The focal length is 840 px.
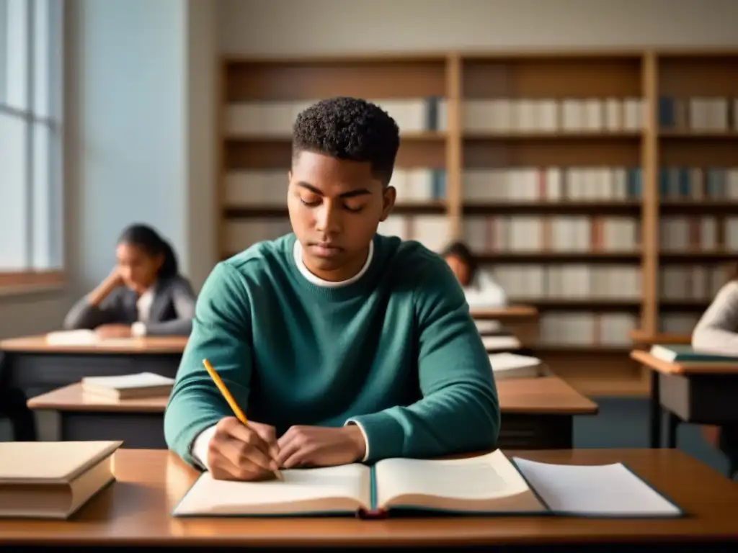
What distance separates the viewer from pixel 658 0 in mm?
5961

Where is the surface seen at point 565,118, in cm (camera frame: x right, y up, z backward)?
(135, 109, -579)

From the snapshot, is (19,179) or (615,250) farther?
(615,250)

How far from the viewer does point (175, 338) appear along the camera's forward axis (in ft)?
11.0

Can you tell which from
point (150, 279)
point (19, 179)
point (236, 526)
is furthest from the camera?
point (19, 179)

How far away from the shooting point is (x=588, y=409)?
1.81m

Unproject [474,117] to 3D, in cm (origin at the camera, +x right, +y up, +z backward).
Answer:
(73, 111, -584)

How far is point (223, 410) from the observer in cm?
126

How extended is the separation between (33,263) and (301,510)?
14.9 ft

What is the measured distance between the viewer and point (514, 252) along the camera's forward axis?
19.2 feet

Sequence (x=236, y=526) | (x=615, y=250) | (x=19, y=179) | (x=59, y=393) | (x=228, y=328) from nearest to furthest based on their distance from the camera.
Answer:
1. (x=236, y=526)
2. (x=228, y=328)
3. (x=59, y=393)
4. (x=19, y=179)
5. (x=615, y=250)

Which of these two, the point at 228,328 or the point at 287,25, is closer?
the point at 228,328

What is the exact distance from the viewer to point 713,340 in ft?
9.96

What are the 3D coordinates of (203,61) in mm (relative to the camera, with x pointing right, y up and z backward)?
(-1096, 1425, -5574)

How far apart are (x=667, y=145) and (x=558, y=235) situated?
1041mm

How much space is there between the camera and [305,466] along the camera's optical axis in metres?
1.11

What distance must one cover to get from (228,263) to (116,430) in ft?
2.64

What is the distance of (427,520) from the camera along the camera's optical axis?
92 cm

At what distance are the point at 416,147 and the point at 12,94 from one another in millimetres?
2690

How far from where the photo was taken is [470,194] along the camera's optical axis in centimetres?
585

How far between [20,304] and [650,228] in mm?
3974

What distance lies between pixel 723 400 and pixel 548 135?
3.39 meters
